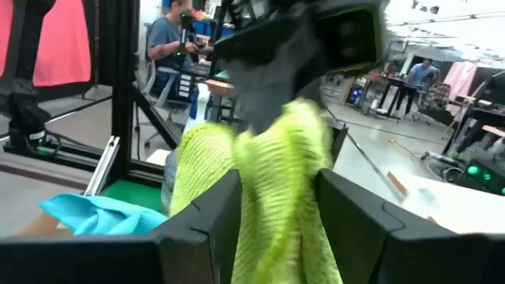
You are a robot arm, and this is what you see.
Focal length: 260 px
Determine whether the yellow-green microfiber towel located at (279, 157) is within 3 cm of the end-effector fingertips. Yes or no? yes
